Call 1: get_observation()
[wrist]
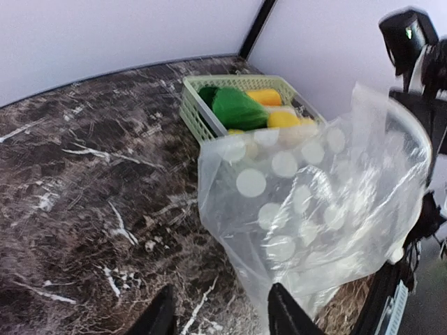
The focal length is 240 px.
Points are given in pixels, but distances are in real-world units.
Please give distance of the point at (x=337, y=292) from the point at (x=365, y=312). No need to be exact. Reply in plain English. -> About 88 mm, straight-line.
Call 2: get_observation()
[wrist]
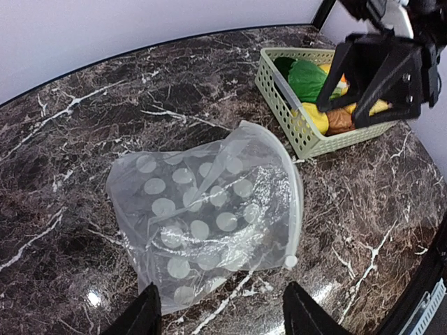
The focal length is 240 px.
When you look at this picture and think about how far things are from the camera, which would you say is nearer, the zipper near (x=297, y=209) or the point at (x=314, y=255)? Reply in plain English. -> The zipper near (x=297, y=209) is closer.
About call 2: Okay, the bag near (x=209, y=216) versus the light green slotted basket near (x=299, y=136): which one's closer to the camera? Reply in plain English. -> The closer one is the bag.
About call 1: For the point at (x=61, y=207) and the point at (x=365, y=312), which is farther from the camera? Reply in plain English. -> Farther: the point at (x=365, y=312)
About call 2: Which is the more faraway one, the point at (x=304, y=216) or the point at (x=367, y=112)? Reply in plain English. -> That would be the point at (x=304, y=216).
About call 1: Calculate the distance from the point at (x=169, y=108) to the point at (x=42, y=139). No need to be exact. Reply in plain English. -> 253 mm or so.
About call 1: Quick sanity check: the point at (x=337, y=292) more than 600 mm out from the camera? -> no
